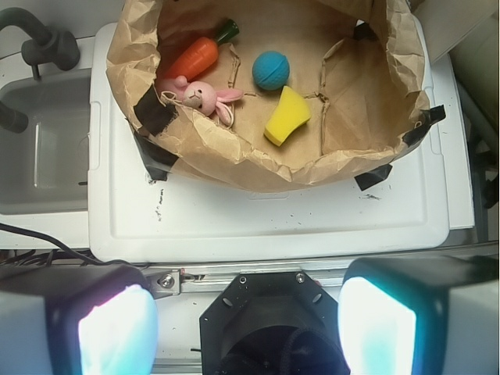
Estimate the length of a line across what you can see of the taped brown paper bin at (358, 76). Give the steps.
Physical size ≈ 24.7 cm
Edges: (114, 96), (426, 96)
Size in pixels = 426 - 114 = 312 px
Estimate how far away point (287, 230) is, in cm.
29.0
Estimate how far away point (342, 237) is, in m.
0.286
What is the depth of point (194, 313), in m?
0.287
